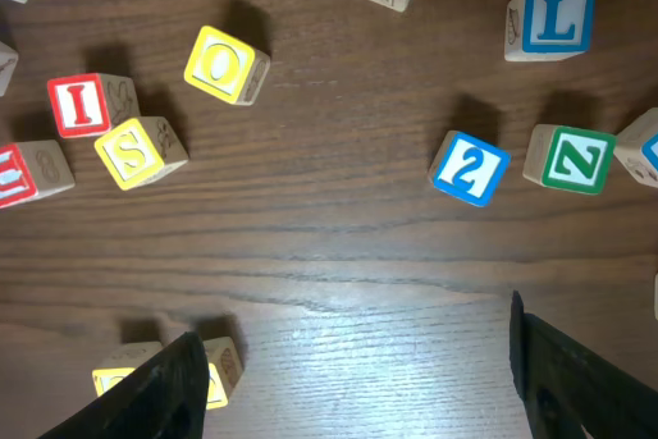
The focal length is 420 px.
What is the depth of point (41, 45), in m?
0.241
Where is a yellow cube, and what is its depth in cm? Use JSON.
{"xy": [228, 67], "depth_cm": 20.5}
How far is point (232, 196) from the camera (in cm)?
25.0
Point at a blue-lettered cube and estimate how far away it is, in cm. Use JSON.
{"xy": [470, 164], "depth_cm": 20.4}
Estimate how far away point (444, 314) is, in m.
0.254
